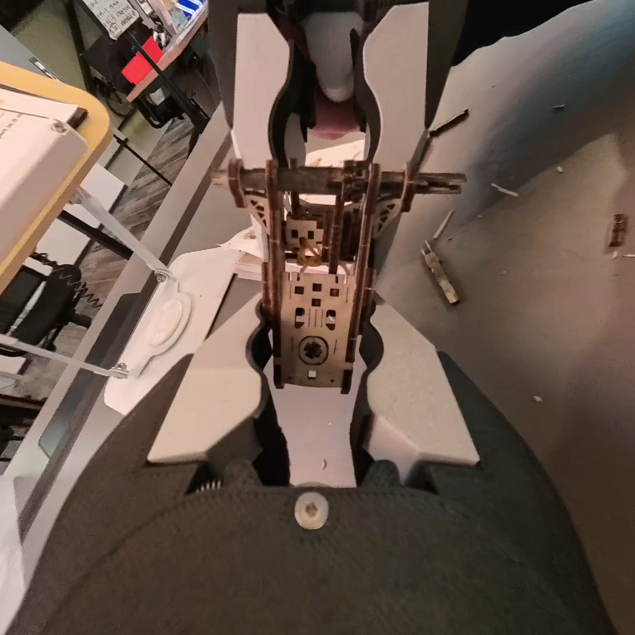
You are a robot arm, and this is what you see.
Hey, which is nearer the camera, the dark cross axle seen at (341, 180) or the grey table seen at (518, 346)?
the dark cross axle
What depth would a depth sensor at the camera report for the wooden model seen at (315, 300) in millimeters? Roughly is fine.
114mm
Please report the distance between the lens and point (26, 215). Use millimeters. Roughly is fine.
208mm
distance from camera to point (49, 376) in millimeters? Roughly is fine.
2438mm
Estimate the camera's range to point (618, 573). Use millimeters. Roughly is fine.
100mm
